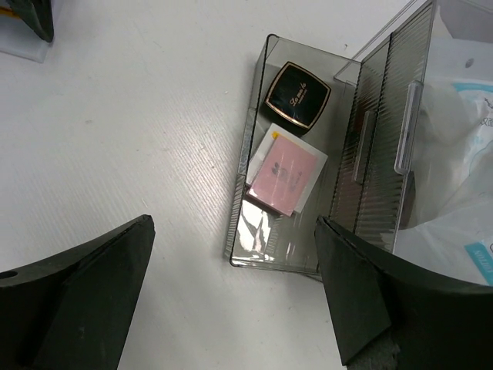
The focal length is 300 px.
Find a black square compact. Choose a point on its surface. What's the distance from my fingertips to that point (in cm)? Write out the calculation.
Where the fingertips would meet: pixel (233, 223), depth ≈ 14.9 cm
Black square compact: pixel (298, 95), depth ≈ 34.3 cm
Ahead = object depth − fingertip depth = 34.3 − 14.9 = 19.4 cm
Right of the fingertips ≈ 6.5 cm
Down from the fingertips ≈ -12.3 cm
Distance = √(ahead² + right² + down²) = √(19.4² + 6.5² + (-12.3)²) = 23.9 cm
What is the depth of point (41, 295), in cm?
6.9
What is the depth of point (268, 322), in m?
0.331
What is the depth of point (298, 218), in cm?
35.2
